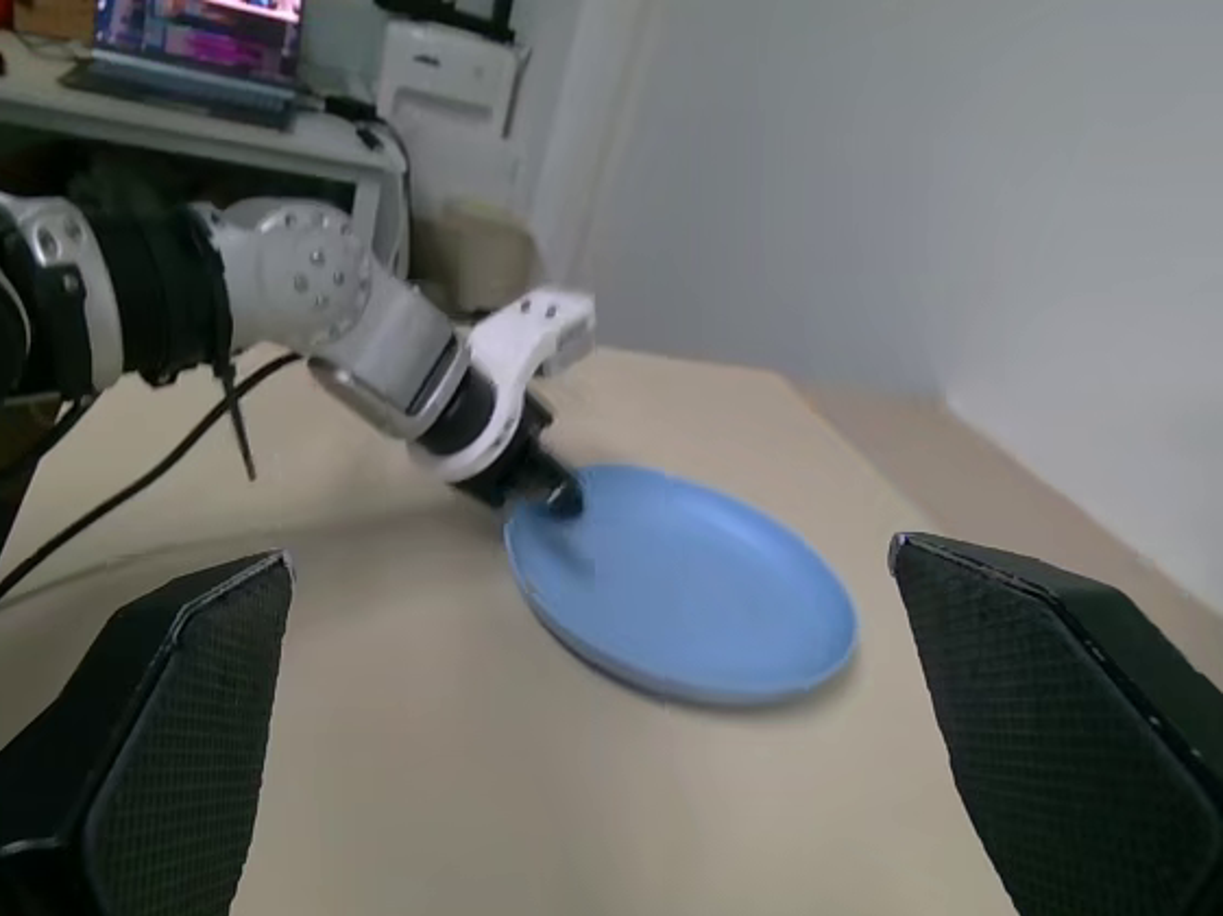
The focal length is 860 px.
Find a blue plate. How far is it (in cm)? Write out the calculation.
Location: (672, 587)
Endpoints: (506, 526), (851, 655)
Span in pixels = √((851 − 506)² + (655 − 526)²) = 368 px
True span ≈ 18.5 cm
Depth = focal length × true span / span in pixels = 860 × 18.5 / 368 = 43.2 cm
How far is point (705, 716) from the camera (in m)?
0.391
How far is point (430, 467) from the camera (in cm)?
42.5
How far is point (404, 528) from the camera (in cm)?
45.1
